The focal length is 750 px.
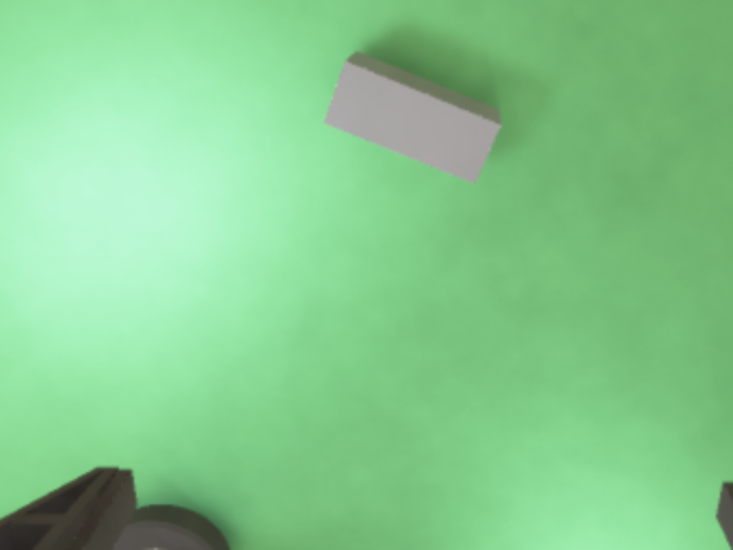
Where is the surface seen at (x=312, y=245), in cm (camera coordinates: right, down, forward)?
(-3.2, -1.8, 46.9)

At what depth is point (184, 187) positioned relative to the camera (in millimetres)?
465

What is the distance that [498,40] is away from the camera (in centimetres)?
40.2

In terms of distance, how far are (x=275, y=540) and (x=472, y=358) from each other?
0.210 metres

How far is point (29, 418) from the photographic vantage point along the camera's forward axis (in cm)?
55.1

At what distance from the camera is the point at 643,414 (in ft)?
1.589

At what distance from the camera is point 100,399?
53.7 centimetres

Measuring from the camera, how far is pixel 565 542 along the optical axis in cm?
53.5

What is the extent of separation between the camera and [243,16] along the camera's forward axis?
1.372ft

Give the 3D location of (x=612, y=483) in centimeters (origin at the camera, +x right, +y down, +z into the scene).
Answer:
(17.1, 14.4, 51.0)

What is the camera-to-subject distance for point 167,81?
0.440 metres

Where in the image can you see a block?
(414, 115)
